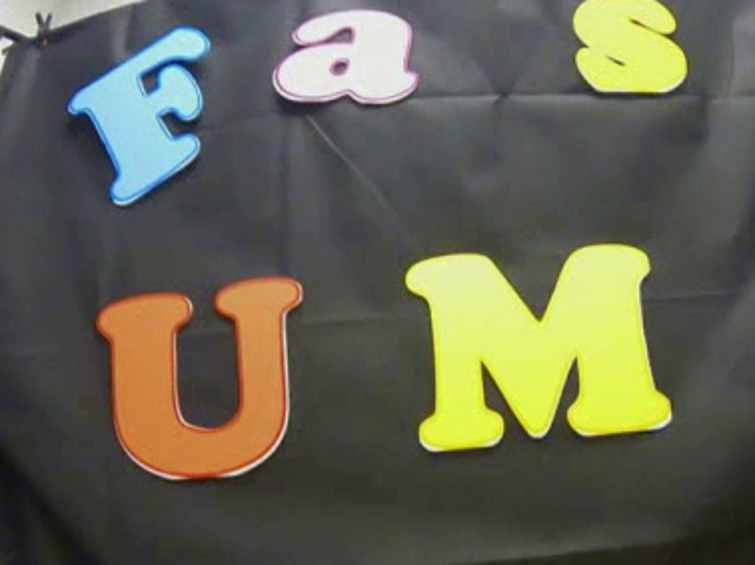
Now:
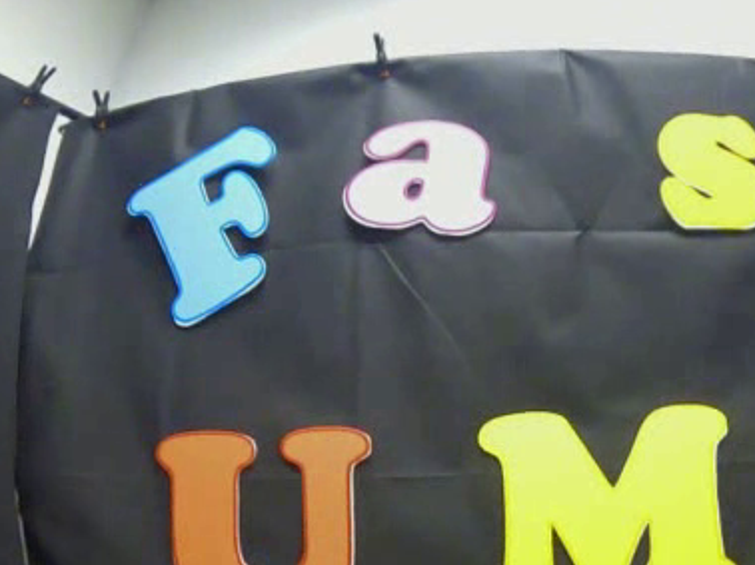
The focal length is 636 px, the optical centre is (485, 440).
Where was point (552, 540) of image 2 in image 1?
[482, 375]
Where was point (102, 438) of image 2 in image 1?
[45, 315]
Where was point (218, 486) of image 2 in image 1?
[156, 346]
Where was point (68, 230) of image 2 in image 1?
[12, 135]
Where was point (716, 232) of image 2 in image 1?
[631, 95]
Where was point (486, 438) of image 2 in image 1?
[413, 280]
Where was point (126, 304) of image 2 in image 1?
[68, 192]
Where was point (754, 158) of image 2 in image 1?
[667, 33]
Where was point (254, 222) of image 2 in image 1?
[189, 107]
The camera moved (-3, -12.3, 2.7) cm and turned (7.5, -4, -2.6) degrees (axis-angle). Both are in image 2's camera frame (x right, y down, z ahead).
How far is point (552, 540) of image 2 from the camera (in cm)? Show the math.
Match in image 1: (482, 375)
Lens distortion: too large to triangulate
Estimated depth ~ 76.4 cm
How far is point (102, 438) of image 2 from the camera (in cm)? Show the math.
Match in image 1: (45, 315)
Lens distortion: too large to triangulate
Estimated depth ~ 78.6 cm
